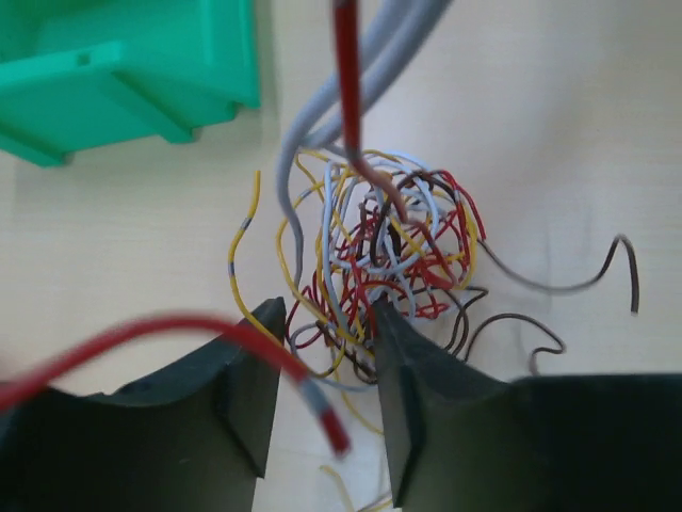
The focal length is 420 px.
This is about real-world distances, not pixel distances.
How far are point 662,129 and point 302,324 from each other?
199 millimetres

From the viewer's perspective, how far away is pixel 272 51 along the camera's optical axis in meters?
0.245

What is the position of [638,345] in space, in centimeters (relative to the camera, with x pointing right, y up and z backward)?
(13.3, -3.7, -18.6)

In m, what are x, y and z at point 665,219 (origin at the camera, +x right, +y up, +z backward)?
(0.149, 0.020, -0.191)

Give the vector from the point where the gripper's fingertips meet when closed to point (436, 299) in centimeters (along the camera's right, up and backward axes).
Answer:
(5.1, -0.2, -5.4)

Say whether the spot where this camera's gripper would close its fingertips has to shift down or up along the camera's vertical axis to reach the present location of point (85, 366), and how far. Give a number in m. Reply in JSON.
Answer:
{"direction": "down", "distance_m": 0.044}

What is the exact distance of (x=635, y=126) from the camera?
199 millimetres

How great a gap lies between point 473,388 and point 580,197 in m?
0.167

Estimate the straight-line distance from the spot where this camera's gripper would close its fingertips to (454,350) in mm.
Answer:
82

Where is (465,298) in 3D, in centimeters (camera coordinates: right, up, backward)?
(5.9, -1.8, -20.3)

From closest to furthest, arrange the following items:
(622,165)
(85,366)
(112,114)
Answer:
(622,165) < (112,114) < (85,366)

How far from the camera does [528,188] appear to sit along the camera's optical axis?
0.672 ft

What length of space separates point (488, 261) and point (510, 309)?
0.025 m

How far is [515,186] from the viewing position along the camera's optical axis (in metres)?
0.206

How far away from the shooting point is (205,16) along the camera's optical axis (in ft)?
0.666

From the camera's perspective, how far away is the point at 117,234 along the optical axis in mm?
248

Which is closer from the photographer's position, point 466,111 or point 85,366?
point 466,111

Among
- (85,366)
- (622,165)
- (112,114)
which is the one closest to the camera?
(622,165)

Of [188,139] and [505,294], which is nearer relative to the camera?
[505,294]

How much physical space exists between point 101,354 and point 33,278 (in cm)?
7.0

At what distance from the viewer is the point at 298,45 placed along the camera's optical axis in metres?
0.242

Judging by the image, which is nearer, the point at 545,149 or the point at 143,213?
the point at 545,149

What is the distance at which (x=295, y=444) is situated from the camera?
0.209m

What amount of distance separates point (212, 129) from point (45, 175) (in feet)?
0.387

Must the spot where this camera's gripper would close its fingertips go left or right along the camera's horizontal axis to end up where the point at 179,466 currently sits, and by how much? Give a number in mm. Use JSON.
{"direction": "left", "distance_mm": 18}

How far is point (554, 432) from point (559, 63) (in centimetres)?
23.3

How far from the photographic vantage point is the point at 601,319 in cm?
19.0
